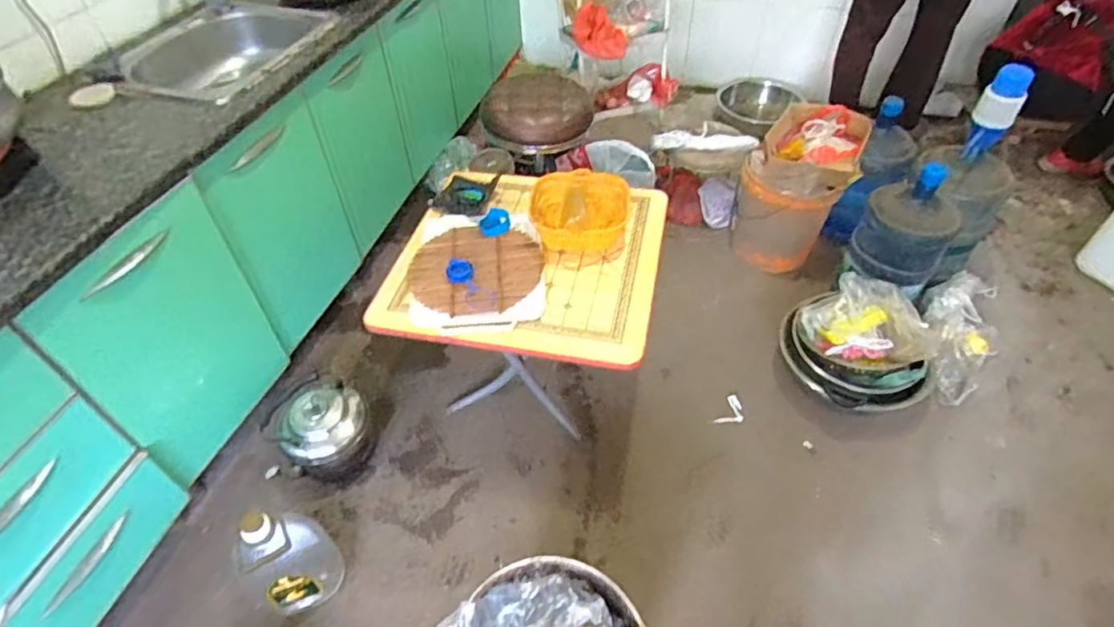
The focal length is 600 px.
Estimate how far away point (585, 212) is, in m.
1.371
